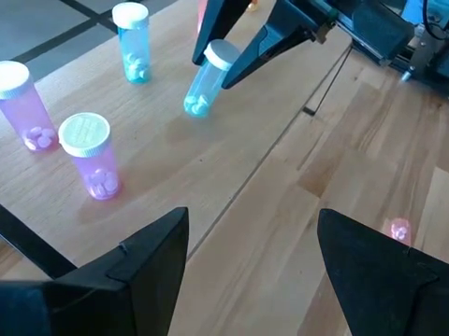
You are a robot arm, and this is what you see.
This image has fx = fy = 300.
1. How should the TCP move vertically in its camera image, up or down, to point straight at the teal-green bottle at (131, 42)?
The gripper should go up.
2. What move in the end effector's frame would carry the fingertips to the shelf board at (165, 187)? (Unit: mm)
The gripper should go 59 mm to the left, 31 mm down and 105 mm forward.
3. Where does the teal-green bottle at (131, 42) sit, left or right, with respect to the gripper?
Hmm, left.
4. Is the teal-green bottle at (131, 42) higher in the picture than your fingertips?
Yes.
